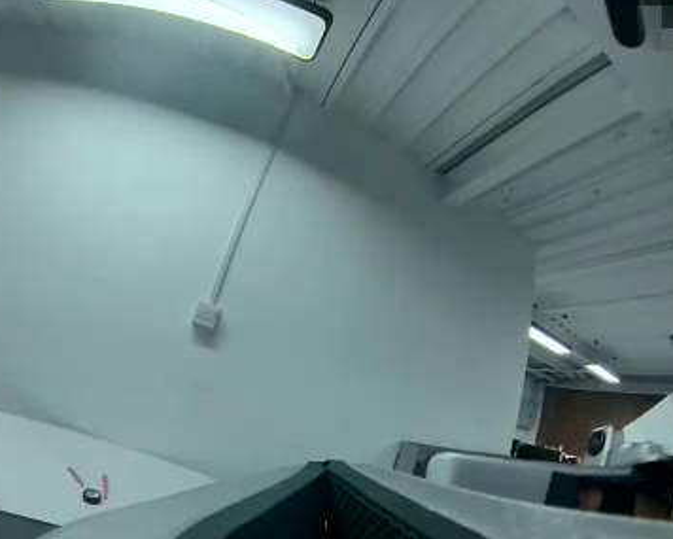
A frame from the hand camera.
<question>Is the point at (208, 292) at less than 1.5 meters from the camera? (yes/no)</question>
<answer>Yes</answer>
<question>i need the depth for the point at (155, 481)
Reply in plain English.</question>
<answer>The distance from the camera to the point at (155, 481) is 65.5 centimeters.</answer>
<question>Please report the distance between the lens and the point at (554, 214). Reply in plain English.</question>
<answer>The distance between the lens and the point at (554, 214) is 178.9 centimeters.</answer>
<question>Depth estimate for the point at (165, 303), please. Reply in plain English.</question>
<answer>The point at (165, 303) appears at a camera distance of 100.0 centimeters.</answer>
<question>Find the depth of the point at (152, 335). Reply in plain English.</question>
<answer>Along the camera's viewing axis, the point at (152, 335) is 94.8 centimeters out.</answer>
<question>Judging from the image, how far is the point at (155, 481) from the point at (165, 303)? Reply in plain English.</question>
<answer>The real-world distance between the point at (155, 481) and the point at (165, 303) is approximately 64.4 centimeters.</answer>
